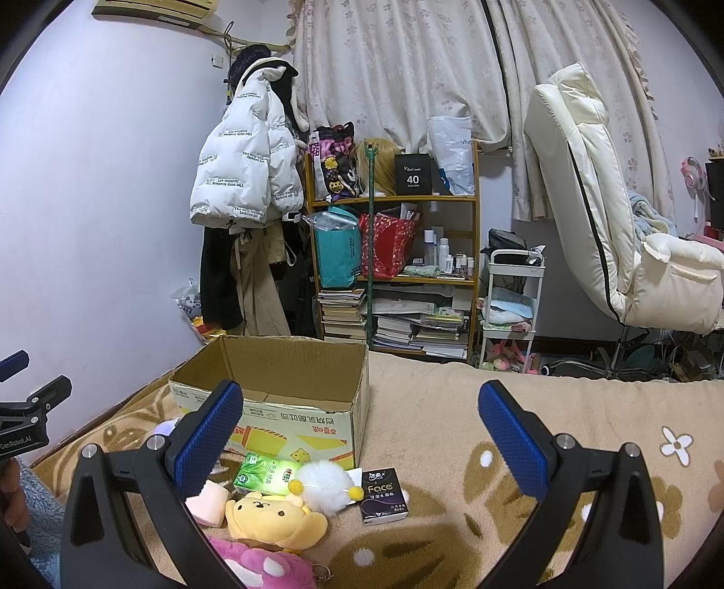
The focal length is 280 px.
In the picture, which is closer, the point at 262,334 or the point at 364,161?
the point at 364,161

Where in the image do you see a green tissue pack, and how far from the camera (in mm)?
(265, 474), 267 mm

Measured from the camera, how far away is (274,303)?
4.047 feet

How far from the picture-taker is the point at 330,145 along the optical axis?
0.996 metres

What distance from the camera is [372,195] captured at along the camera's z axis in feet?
3.367

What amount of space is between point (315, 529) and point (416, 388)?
30.8 centimetres

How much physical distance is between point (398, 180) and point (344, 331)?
0.698 metres

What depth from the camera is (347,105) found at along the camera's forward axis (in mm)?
1120

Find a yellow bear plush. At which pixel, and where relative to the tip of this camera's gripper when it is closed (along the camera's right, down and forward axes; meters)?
[272, 519], offset (-0.086, 0.173, 0.068)

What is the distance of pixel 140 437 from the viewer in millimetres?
320

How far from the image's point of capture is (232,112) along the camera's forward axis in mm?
827

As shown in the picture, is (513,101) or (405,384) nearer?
(405,384)

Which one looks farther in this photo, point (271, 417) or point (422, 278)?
point (422, 278)

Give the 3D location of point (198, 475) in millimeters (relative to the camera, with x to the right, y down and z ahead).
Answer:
(-49, 53, 62)

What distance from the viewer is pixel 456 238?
3.991 ft

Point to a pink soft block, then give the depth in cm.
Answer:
[208, 501], 21.2 cm

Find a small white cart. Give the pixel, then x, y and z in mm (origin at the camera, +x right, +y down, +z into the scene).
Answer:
(512, 308), at (550, 28, 913)

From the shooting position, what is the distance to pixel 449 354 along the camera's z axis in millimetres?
1147

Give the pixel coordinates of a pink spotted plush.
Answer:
(263, 562)

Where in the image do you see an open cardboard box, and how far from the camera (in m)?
(290,408), 0.262 m

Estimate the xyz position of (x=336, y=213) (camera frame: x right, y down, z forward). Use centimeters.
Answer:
(-10.0, -35.8, 110.7)

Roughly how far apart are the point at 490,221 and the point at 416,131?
21.05 inches

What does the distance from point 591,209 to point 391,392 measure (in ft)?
2.220
